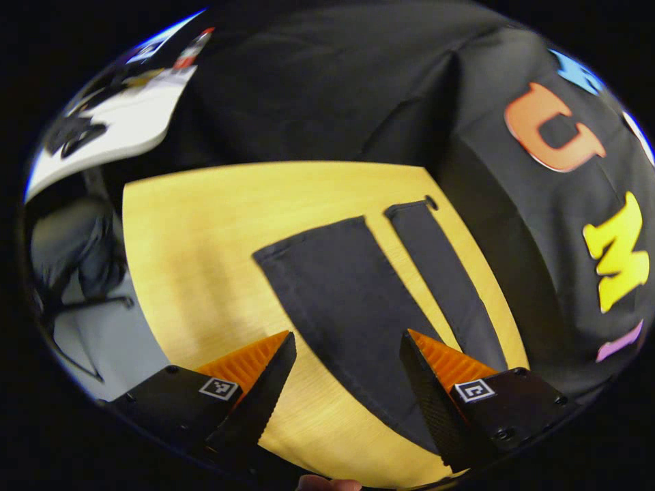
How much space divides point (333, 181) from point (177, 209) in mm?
265

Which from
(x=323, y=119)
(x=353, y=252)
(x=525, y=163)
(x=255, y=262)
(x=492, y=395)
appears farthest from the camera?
(x=323, y=119)

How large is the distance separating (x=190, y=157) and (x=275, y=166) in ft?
2.01

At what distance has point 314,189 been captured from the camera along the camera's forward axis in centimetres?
34.2

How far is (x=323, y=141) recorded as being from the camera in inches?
27.73

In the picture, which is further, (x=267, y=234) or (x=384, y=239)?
(x=384, y=239)

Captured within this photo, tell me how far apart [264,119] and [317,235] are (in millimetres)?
570

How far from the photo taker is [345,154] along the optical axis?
767 millimetres

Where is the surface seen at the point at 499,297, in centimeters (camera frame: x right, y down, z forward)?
(53.2, 18.6, 51.0)

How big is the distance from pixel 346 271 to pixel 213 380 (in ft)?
0.80

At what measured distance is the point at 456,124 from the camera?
19.65 inches

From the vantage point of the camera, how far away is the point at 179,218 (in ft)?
0.70

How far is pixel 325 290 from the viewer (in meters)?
0.27

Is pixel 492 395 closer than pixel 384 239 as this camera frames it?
Yes

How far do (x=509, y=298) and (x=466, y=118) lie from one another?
696 millimetres

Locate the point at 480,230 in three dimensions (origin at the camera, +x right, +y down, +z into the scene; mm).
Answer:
(486, -60, 573)

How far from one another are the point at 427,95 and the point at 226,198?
71.8cm

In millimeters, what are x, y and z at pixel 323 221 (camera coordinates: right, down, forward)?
(-7, -40, 314)

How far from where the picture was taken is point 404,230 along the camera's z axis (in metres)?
0.40

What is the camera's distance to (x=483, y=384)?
0.173 ft

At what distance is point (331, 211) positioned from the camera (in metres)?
0.33

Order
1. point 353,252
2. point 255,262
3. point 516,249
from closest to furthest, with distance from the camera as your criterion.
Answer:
point 255,262, point 353,252, point 516,249

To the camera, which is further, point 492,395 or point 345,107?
point 345,107
